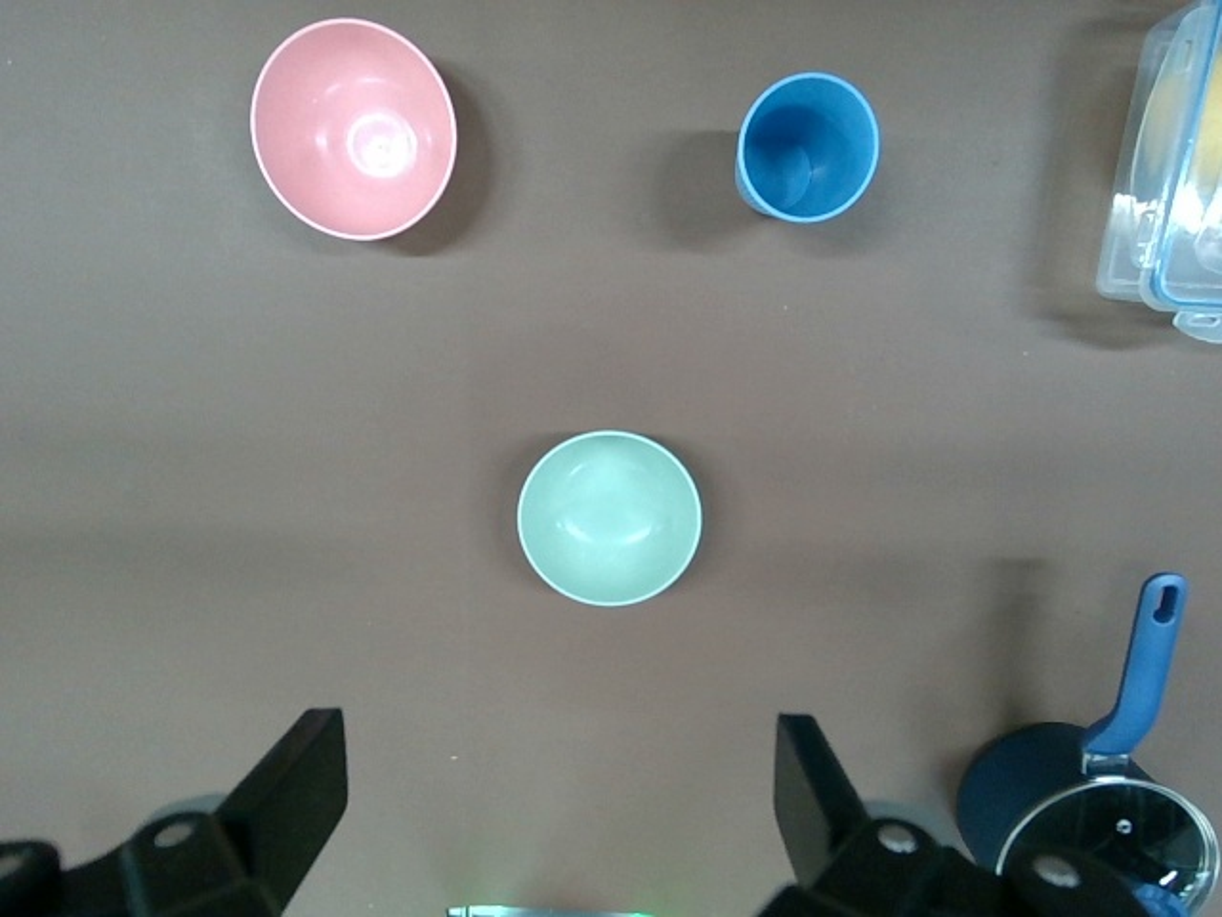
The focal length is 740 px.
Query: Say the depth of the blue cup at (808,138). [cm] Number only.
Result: 50.1
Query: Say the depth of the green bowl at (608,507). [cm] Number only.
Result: 58.8
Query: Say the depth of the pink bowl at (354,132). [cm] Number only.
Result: 52.1
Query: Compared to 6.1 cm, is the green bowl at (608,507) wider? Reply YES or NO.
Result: YES
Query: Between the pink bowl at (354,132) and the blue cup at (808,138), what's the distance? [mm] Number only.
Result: 318
